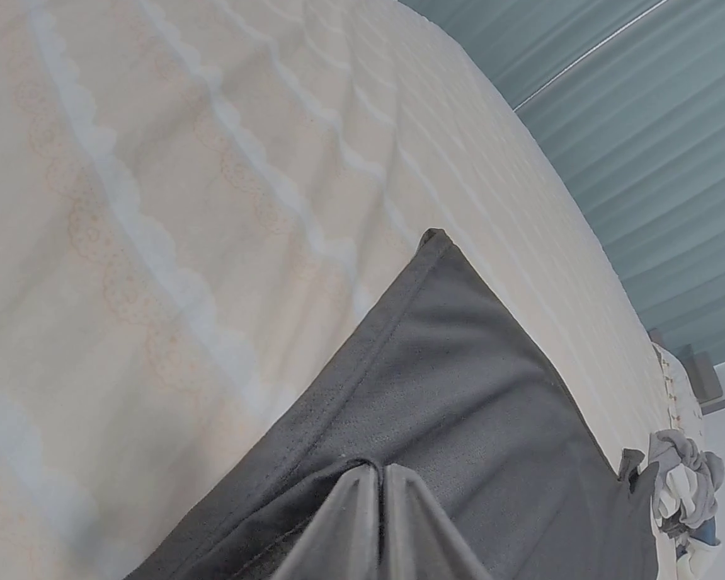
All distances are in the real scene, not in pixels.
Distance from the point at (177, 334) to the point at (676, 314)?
200.7 cm
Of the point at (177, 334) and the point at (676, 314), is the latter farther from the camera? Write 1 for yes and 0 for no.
1
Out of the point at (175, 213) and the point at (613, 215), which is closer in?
the point at (175, 213)
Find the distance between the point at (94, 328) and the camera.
9.2 cm
